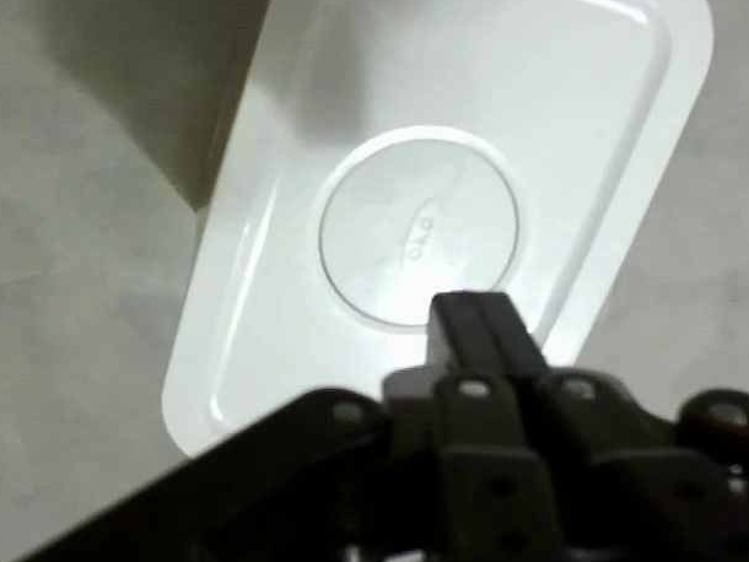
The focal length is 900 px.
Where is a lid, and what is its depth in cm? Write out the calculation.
Position in the image: (512, 75)
Edge pixels: (229, 139), (620, 266)
Size in the image = √((620 − 229)² + (266 − 139)²) = 411 px
Real size ≈ 10.4 cm
Depth = focal length × real size / size in the image = 900 × 10.4 / 411 = 22.8 cm
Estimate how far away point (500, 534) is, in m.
0.090
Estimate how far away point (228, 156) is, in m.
0.208
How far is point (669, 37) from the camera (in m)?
0.209
